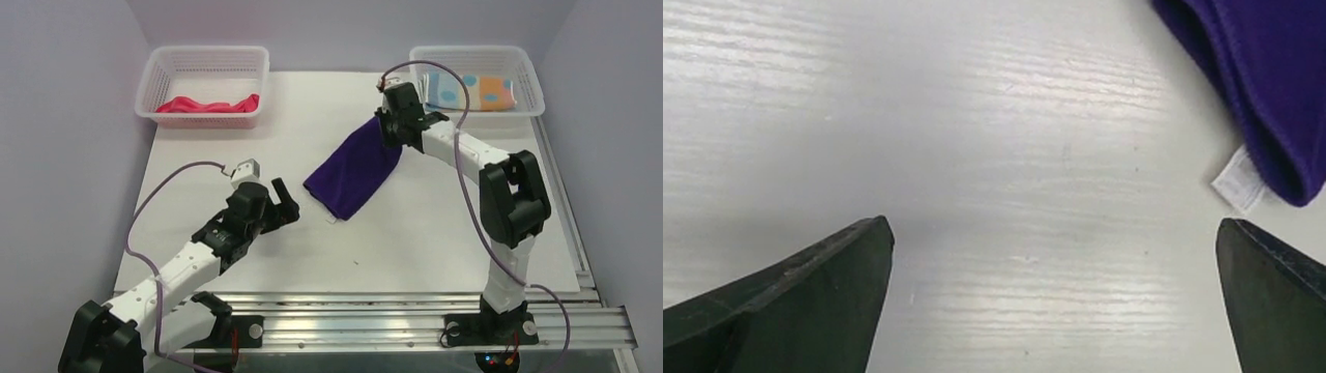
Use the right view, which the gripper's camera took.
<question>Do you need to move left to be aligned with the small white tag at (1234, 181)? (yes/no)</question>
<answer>no</answer>
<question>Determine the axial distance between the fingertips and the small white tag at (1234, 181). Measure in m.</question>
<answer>0.079 m ahead.</answer>
